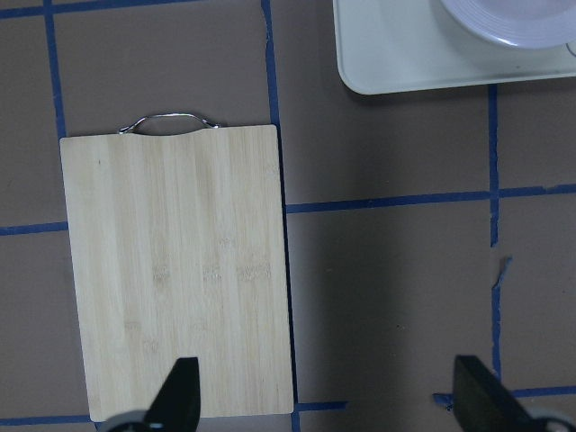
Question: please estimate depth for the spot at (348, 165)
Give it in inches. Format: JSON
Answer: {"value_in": 18.4}

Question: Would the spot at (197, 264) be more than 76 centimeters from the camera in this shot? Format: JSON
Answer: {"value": false}

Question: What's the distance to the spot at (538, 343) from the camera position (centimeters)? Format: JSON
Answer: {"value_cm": 47.9}

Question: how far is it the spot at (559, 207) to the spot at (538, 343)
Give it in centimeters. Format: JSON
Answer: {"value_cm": 15.8}

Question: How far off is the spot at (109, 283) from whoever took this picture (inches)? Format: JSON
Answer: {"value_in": 18.7}

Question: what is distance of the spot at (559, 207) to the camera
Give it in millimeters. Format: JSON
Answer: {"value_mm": 464}

